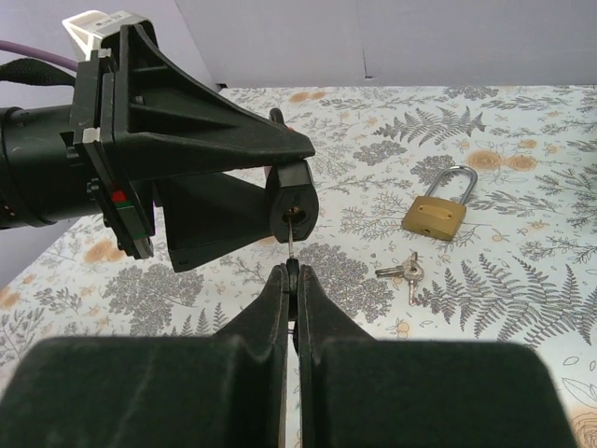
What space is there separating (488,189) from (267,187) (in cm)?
33.7

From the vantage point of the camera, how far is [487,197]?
1.358 feet

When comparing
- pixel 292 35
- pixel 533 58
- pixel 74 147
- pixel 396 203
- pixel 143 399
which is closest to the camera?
pixel 143 399

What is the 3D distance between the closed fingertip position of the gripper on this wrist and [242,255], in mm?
322

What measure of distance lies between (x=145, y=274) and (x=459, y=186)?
418 mm

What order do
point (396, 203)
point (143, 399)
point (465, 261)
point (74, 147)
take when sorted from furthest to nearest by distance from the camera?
point (396, 203) > point (465, 261) > point (74, 147) > point (143, 399)

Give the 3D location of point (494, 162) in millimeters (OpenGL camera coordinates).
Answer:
(240, 80, -446)

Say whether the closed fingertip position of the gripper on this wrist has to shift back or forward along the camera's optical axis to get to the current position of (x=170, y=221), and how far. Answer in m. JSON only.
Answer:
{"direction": "forward", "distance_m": 0.050}

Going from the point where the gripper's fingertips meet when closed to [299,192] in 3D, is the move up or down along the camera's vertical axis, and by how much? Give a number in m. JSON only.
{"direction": "up", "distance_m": 0.035}

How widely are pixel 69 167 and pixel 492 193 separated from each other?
0.41m

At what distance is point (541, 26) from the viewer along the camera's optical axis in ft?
1.62

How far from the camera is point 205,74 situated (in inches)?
34.50

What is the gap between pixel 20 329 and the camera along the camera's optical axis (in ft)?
1.60

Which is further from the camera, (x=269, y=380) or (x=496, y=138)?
(x=496, y=138)

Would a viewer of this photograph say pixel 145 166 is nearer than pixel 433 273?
Yes

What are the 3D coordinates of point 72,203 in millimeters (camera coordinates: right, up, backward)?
(-109, 12, -175)

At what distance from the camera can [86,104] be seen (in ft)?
0.52

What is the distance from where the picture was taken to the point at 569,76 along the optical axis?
20.43 inches

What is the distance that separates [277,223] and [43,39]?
64.8 centimetres

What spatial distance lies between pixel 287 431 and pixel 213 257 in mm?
187

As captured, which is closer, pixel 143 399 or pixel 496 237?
pixel 143 399

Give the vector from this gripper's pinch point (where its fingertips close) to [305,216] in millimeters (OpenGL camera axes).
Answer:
(5, 25, -34)

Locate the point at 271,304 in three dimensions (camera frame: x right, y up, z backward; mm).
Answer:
(-7, -21, -101)

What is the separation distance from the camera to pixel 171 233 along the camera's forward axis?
0.642ft

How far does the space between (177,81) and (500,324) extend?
31.3 cm

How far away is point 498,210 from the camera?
15.64 inches

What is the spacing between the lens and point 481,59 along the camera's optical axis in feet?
1.84
